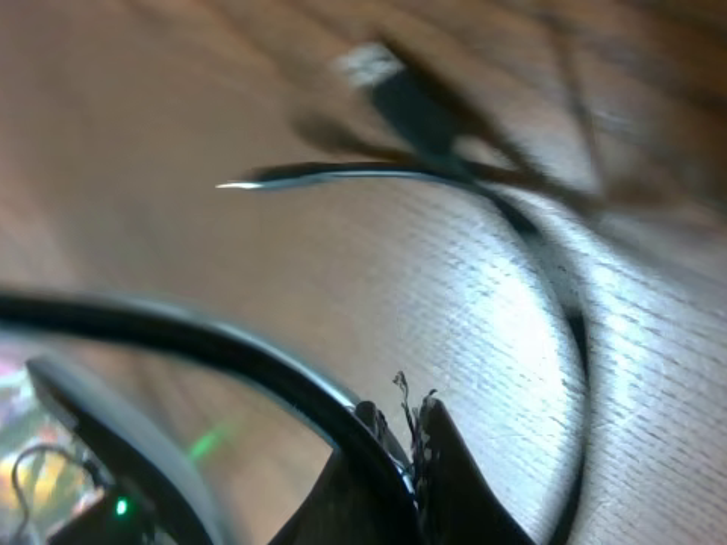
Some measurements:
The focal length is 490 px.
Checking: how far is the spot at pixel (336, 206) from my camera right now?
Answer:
175 millimetres
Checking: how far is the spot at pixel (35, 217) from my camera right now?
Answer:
378 millimetres
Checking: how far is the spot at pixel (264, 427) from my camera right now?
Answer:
283 millimetres
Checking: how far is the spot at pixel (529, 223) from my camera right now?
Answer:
132 millimetres
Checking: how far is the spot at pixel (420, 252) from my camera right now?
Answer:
160 millimetres
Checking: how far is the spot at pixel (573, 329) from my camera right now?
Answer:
136 millimetres
